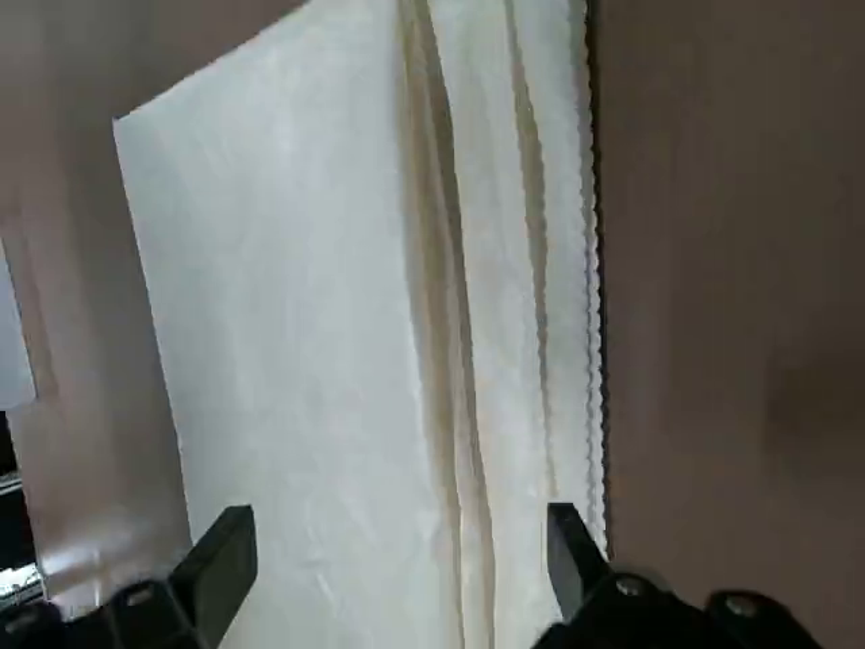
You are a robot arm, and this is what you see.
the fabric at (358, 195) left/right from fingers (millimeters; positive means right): -28
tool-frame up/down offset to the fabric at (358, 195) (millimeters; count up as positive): 106
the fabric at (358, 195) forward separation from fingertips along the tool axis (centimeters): 11
